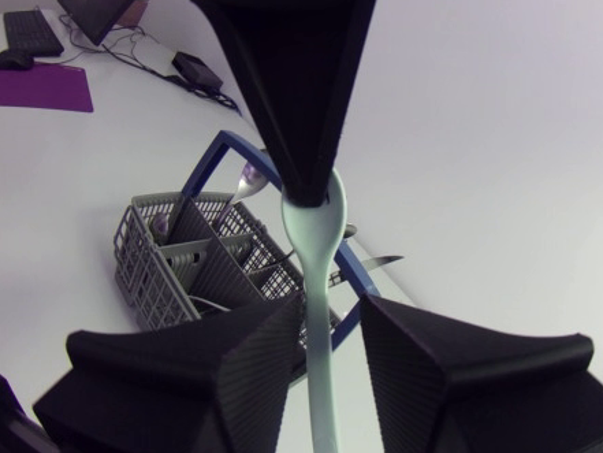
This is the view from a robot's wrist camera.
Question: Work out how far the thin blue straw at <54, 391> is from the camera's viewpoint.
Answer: I can't answer that: there isn't a thin blue straw in the photo.

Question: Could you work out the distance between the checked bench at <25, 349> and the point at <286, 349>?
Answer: I can't spot any checked bench.

Question: What's the depth of the point at <479, 210> in this frame?
Answer: approx. 644 mm

Question: Point to a pale green plastic spoon.
Answer: <316, 234>

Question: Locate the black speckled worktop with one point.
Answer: I can't see the black speckled worktop here.

